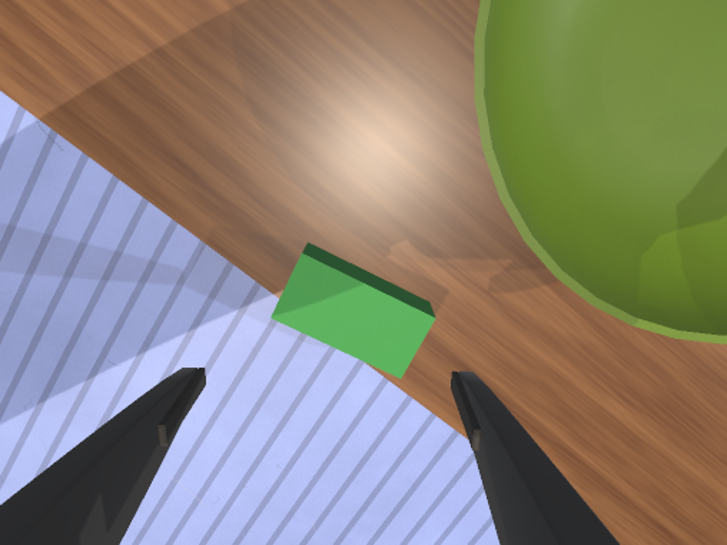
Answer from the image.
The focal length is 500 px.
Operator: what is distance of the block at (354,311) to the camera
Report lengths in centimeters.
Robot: I'd say 19.4 cm.
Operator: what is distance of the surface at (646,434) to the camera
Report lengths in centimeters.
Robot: I'd say 23.0 cm.
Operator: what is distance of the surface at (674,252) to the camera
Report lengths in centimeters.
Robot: I'd say 19.3 cm.
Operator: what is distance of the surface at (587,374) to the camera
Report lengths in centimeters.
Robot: I'd say 22.2 cm.
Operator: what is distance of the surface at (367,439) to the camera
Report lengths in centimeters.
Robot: I'd say 23.2 cm.
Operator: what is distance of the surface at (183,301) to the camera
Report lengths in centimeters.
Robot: I'd say 21.5 cm.
